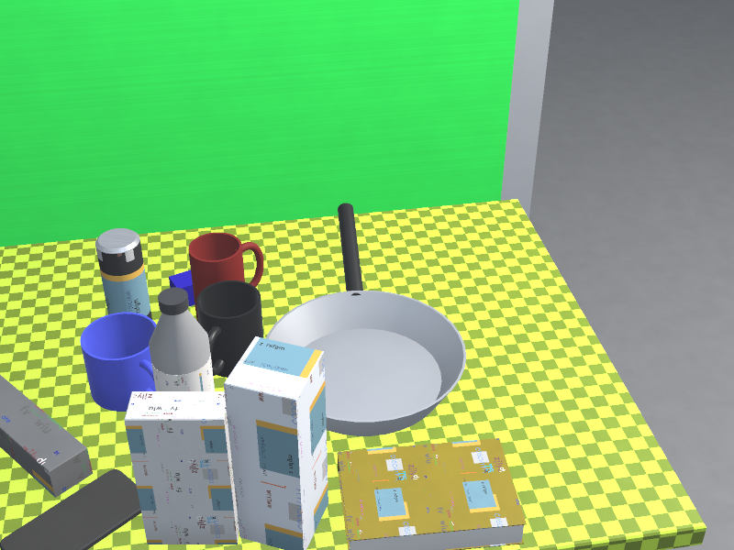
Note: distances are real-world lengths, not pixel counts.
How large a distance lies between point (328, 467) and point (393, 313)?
255 millimetres

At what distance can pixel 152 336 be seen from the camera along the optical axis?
1.05 meters

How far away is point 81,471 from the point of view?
42.28 inches

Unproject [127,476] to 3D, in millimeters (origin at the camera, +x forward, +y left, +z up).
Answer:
(1087, 258, -217)

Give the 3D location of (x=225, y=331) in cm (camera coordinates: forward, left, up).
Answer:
(117.5, 16.5, -6.6)

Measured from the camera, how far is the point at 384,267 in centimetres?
140.6

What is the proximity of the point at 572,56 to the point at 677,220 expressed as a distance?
1.14m

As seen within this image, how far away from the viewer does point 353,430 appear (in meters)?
1.12

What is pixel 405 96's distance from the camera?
1542 millimetres

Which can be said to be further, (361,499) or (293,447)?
(361,499)

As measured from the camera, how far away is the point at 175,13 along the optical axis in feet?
4.61

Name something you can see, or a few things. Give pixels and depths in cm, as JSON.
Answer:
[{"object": "book", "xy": [429, 497], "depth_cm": 102.5}, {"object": "box", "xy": [278, 442], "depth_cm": 91.9}]

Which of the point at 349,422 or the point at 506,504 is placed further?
the point at 349,422

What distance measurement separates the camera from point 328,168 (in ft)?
5.22

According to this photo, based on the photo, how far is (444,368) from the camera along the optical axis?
121.6 centimetres

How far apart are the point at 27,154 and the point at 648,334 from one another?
153.4cm

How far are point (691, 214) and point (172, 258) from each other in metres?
1.87

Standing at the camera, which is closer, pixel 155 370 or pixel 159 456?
pixel 159 456
